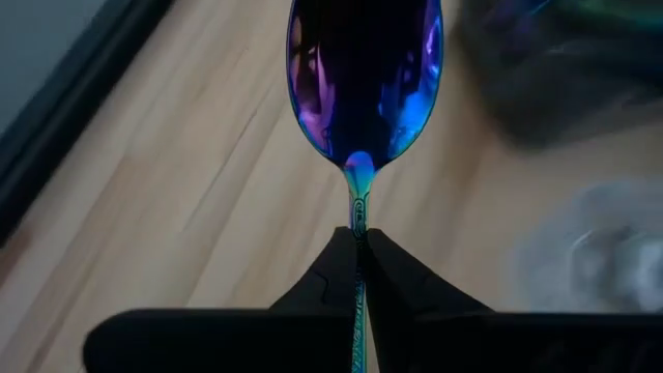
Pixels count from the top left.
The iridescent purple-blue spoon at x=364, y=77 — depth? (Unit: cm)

9.2

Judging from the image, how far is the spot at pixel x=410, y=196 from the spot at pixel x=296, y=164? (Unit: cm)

7.5

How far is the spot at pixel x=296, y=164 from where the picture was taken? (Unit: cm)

21.5

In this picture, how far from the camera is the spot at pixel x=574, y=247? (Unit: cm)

19.6

